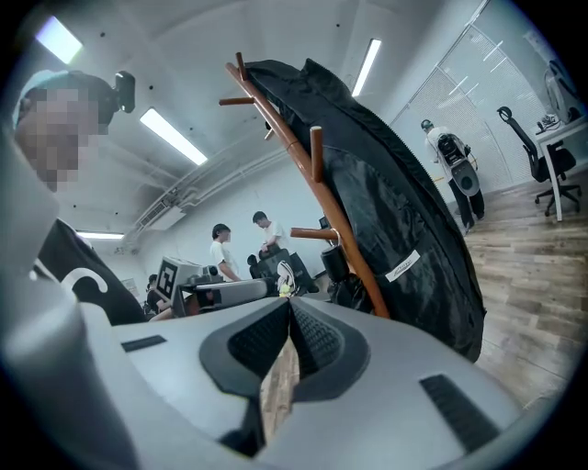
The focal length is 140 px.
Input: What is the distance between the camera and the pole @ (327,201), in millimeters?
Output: 249
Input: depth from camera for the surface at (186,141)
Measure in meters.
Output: 1.376
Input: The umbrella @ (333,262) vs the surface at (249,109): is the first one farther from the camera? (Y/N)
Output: N
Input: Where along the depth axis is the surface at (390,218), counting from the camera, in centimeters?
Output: 17.7
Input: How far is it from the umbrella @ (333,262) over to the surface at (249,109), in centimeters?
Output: 336.0
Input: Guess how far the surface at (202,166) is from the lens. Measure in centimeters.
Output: 242.9
